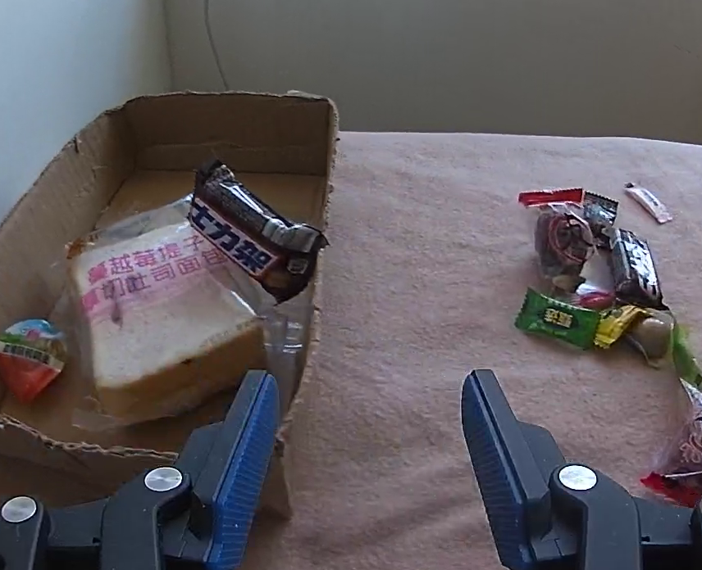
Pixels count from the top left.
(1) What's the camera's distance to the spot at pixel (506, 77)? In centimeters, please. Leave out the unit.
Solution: 77.7
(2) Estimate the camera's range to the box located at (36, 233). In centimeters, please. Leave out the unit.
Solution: 24.5
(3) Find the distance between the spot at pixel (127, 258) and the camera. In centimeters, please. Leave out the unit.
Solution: 22.9
